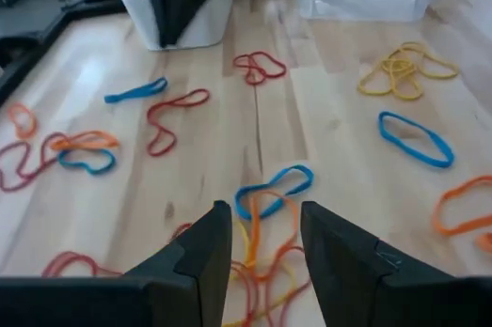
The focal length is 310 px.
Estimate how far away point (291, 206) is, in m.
0.253
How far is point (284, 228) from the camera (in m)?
0.240
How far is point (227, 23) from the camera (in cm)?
48.9
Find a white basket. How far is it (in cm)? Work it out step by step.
Location: (346, 4)
Edge pixels: (299, 5), (428, 5)
Span in pixels = 428 - 299 = 129 px
Real span ≈ 17.7 cm
Distance = focal length · real span / span in pixels = 310 · 17.7 / 129 = 42.5 cm
